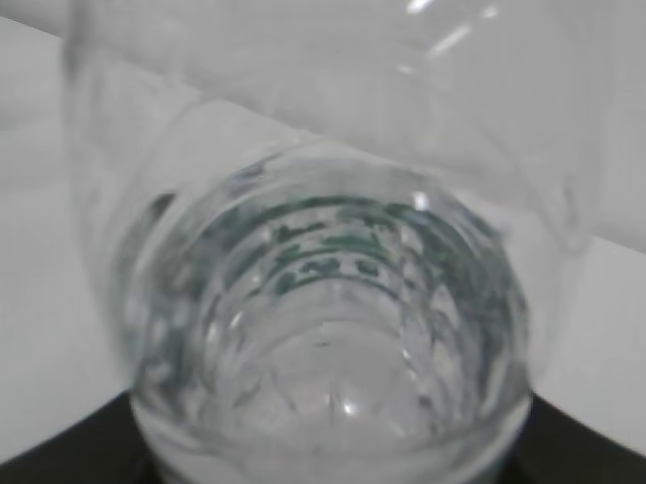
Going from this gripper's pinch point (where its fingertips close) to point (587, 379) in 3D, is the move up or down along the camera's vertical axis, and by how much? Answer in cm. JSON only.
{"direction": "down", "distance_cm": 5.3}

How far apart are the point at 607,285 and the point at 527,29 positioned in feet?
0.603

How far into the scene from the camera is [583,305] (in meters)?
0.301

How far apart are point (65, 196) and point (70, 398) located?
17.1 cm

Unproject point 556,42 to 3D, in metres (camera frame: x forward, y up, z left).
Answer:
(0.346, 0.125, -0.160)

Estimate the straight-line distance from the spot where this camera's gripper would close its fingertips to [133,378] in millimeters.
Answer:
137

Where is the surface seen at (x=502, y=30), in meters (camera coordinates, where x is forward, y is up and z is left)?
(0.361, 0.140, -0.128)

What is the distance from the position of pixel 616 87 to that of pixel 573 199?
85mm

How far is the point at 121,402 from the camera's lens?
0.259 feet

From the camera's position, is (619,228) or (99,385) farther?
(619,228)

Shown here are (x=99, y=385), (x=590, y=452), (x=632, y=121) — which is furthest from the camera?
(x=632, y=121)

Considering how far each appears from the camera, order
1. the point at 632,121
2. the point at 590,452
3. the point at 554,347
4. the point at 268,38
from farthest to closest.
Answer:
the point at 268,38, the point at 632,121, the point at 554,347, the point at 590,452

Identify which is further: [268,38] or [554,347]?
[268,38]

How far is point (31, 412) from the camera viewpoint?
0.203 metres

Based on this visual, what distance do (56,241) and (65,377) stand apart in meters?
0.106

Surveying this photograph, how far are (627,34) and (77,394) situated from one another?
37.2 cm

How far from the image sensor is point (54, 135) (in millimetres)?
411

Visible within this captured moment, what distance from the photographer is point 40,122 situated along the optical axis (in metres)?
0.428

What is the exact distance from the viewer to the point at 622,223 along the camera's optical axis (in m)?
0.375

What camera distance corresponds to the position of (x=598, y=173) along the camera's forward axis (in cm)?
36.7

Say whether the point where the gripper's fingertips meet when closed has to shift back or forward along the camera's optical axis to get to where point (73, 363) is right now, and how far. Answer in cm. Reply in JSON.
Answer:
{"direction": "forward", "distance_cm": 10.5}

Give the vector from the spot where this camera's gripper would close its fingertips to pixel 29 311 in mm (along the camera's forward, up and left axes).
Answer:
(128, -18, 146)

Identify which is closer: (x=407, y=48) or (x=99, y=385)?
(x=99, y=385)

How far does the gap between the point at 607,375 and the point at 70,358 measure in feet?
0.861

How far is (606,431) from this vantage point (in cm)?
22.7

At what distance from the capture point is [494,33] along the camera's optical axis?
364 millimetres

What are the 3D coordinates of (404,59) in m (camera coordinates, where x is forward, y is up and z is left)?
(0.402, 0.132, -0.064)
